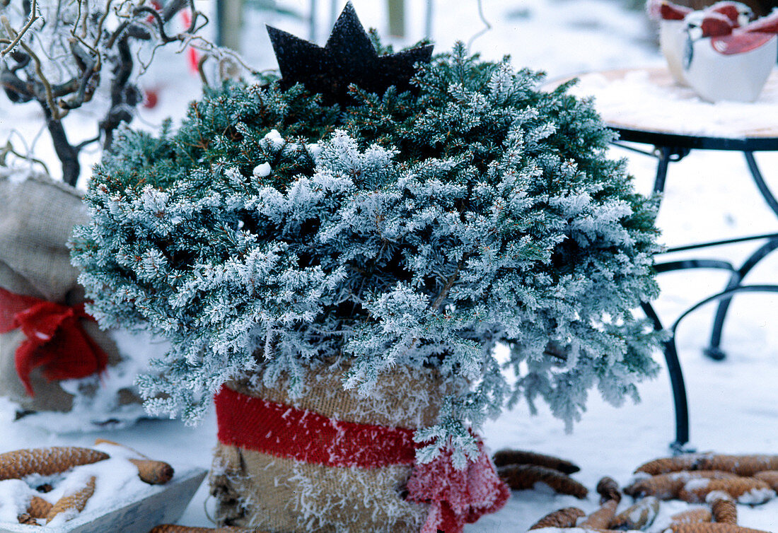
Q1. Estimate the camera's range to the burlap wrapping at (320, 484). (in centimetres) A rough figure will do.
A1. about 106 cm

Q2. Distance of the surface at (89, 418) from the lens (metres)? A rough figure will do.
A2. about 1.33 m

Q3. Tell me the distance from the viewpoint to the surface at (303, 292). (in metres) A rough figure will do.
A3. about 0.97 m

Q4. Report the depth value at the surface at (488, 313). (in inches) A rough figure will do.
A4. about 39 in

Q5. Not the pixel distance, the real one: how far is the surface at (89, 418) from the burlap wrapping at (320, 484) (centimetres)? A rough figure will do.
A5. about 44 cm

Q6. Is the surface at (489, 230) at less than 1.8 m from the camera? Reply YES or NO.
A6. YES

